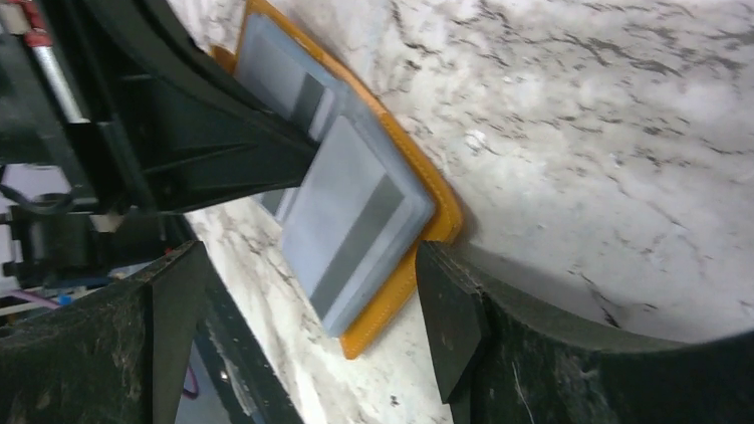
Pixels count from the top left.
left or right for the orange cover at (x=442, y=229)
Right
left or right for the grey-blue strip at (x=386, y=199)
Right
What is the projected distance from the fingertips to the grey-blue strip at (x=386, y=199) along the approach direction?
2.0 cm
